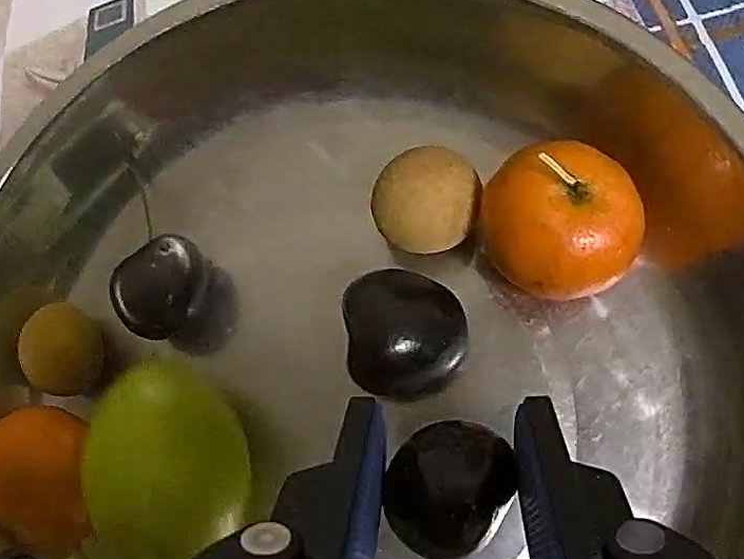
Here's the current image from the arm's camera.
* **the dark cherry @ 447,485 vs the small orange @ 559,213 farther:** the small orange
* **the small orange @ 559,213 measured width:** 1.4 inches
